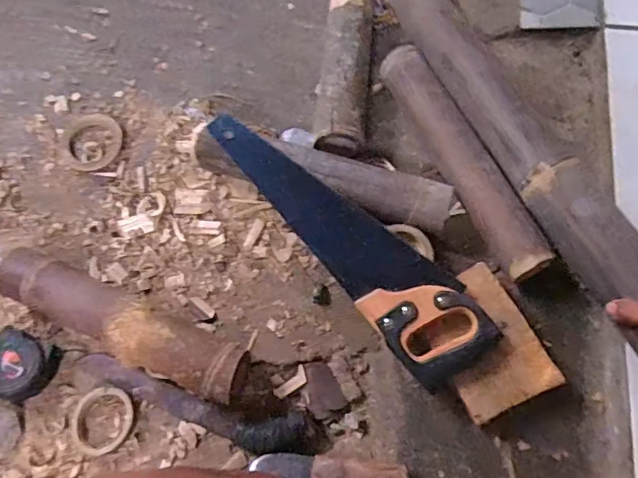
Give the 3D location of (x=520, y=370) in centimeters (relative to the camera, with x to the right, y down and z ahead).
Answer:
(23.5, 15.3, 58.5)

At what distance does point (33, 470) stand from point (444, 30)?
2.520 feet

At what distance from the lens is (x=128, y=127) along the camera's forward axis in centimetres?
81.0

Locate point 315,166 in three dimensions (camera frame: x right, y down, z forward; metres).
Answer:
(-0.004, -0.096, 0.676)

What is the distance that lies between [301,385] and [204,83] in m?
0.487

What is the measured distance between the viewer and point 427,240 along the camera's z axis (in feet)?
2.141

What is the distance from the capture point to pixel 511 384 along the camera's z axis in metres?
0.585

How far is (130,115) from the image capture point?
0.817 metres

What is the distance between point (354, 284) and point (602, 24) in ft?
1.779

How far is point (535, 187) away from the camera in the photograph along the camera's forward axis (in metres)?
0.612

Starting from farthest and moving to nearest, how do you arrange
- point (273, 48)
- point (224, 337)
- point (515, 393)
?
point (273, 48)
point (224, 337)
point (515, 393)

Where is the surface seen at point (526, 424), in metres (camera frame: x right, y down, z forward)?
(0.251, 0.225, 0.606)

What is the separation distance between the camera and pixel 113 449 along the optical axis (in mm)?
648

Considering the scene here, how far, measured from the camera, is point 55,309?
2.250 feet

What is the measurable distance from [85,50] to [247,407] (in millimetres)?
627

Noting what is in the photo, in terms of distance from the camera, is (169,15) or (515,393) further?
(169,15)

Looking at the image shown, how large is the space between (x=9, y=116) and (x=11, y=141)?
0.043 m

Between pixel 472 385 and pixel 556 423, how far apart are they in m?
0.116

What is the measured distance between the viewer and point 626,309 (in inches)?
20.15

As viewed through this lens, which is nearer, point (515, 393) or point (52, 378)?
point (515, 393)

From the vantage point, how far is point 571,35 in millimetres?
757

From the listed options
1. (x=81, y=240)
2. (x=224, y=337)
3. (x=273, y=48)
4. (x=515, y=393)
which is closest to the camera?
(x=515, y=393)
